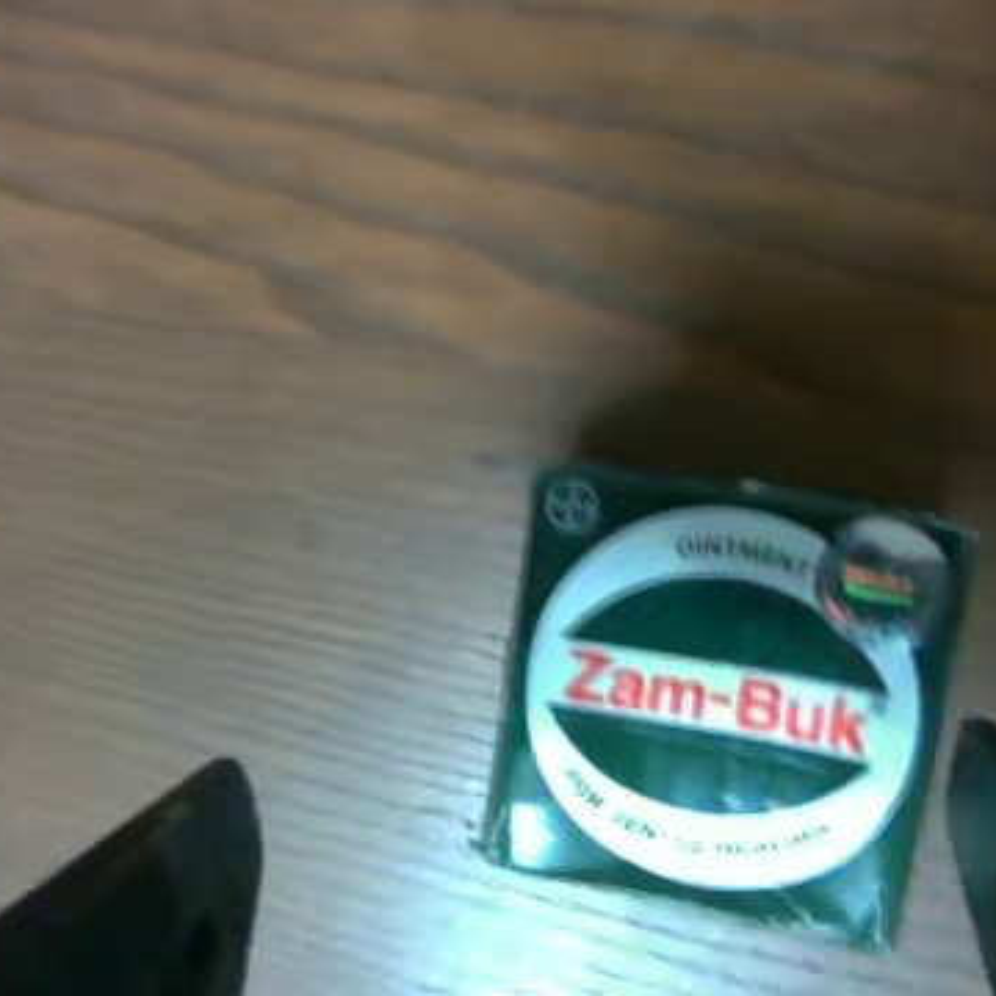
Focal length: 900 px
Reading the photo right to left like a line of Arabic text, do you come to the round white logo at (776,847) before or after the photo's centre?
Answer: Before.
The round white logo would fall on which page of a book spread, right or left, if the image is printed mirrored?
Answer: Left.
